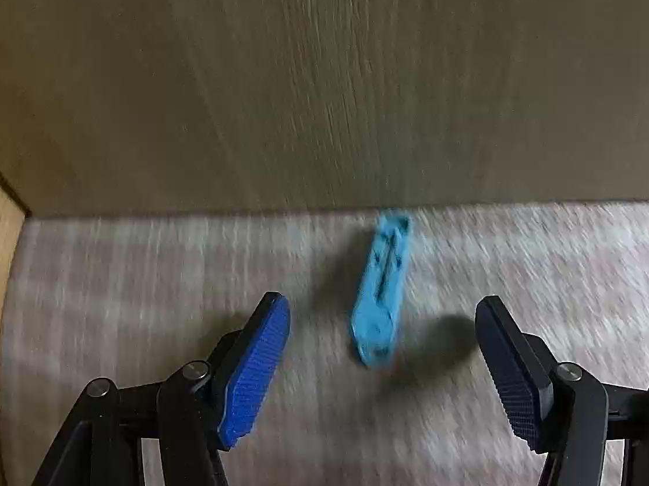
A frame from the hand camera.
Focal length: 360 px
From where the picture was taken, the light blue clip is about 130 mm away.
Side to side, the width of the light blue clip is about 17 mm.
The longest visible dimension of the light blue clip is 62 mm.
